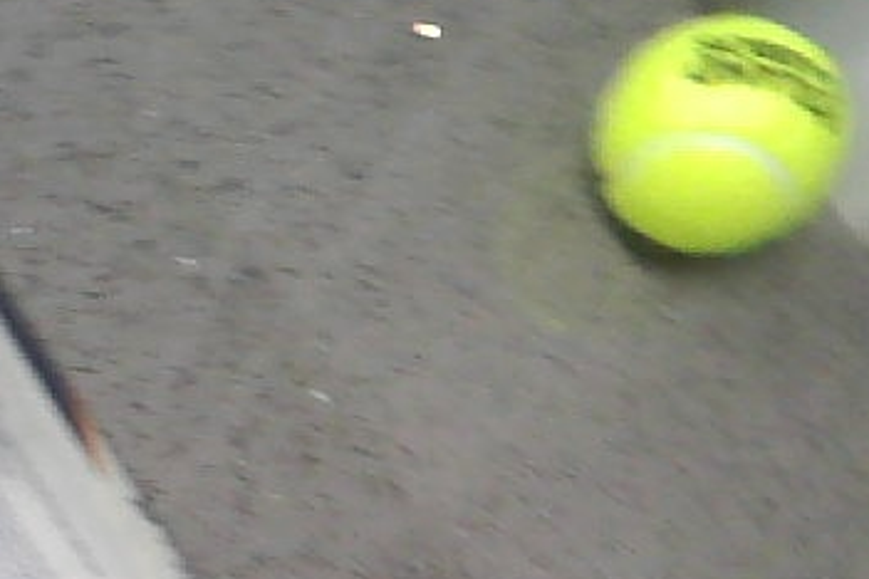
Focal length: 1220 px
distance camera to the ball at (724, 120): 0.326 m
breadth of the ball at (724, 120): 0.068 m
